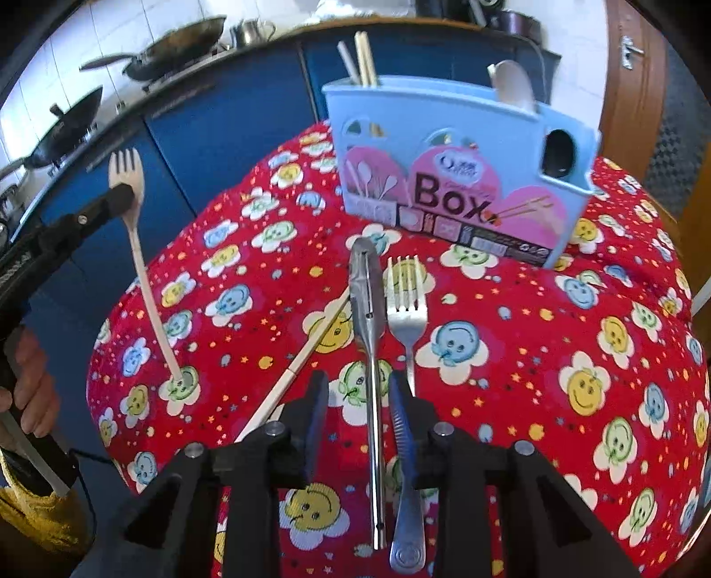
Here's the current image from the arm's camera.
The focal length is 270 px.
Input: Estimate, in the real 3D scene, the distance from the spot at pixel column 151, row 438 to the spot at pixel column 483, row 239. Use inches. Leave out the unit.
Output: 11.0
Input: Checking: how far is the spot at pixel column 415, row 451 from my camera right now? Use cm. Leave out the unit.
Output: 7.3
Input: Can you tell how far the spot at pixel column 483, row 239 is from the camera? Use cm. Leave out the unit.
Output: 17.7
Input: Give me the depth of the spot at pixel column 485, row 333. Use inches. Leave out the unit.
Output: 5.7
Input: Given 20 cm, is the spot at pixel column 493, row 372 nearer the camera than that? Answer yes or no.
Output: Yes
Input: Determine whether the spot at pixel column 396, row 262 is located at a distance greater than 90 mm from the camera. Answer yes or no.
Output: Yes
